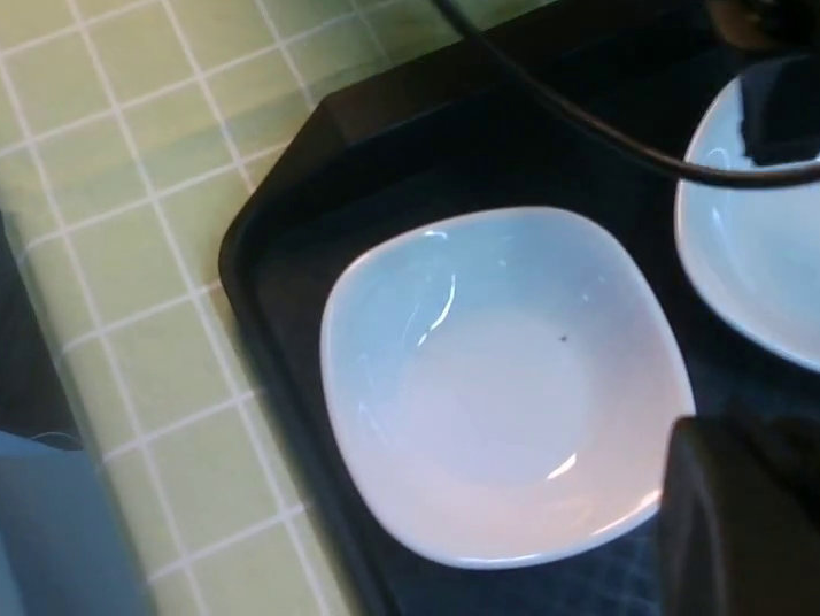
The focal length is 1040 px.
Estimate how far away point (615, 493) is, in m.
0.336
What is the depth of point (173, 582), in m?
0.357
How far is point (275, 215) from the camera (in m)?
0.394
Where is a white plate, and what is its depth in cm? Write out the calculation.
Position in the image: (507, 378)
Endpoints: (454, 219), (557, 557)
Size in the image = √((557 − 454)² + (557 − 219)²) = 353 px
Real size ≈ 11.8 cm
Depth = focal length × real size / size in the image = 1040 × 11.8 / 353 = 34.8 cm
